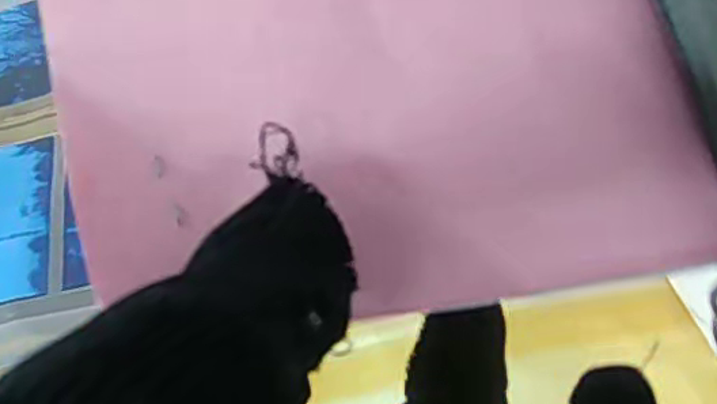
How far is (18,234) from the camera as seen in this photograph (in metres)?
0.647

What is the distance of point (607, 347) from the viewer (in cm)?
53.5

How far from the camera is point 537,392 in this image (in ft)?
1.664

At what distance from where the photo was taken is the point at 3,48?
857 mm

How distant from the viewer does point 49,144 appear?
72.3cm

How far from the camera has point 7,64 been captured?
2.738 feet

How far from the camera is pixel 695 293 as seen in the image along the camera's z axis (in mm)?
551
